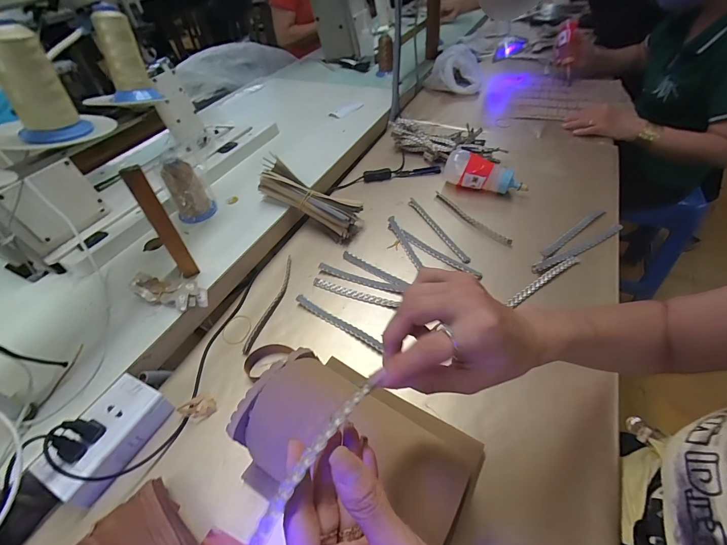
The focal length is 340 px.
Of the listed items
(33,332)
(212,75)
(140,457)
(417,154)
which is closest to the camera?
(140,457)

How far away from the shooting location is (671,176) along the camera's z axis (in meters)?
0.93

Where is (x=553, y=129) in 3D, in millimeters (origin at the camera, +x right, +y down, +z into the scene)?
(453, -341, 806)

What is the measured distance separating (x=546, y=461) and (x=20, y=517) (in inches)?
20.93

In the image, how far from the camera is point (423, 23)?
1.41 m

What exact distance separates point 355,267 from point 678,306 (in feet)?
1.29

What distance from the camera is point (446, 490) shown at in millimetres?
259

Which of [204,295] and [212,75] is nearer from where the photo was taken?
[204,295]

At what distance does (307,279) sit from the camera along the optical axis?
555 millimetres

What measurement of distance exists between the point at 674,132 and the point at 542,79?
39.5 centimetres

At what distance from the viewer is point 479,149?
721 millimetres

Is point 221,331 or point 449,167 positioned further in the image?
point 449,167

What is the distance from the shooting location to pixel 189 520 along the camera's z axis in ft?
1.13

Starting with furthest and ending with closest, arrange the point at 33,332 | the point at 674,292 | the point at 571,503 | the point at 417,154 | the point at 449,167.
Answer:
the point at 674,292 > the point at 417,154 > the point at 449,167 > the point at 33,332 > the point at 571,503

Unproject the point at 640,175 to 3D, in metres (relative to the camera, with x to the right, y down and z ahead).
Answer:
(0.768, -0.270, 0.938)

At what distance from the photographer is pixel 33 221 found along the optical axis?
0.54 metres

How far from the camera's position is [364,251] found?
578 millimetres

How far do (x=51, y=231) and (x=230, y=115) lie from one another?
620 millimetres

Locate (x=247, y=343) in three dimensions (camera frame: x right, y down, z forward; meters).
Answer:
(-0.164, 0.100, 0.475)

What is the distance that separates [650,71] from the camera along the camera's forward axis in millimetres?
915

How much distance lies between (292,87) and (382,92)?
29.4 cm

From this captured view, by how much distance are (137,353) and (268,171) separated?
1.201ft
